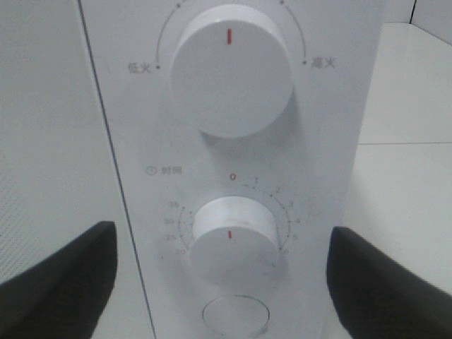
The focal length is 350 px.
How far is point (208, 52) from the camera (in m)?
0.100
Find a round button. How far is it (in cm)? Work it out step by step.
Position in the image: (236, 316)
Opposite edges: (203, 317), (269, 317)
Apparent size = 269 − 203 = 66 px
Physical size ≈ 3.5 cm
Depth = focal length × physical size / apparent size = 350 × 3.5 / 66 = 18.6 cm
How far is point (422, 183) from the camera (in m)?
0.354
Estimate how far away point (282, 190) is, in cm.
14.3
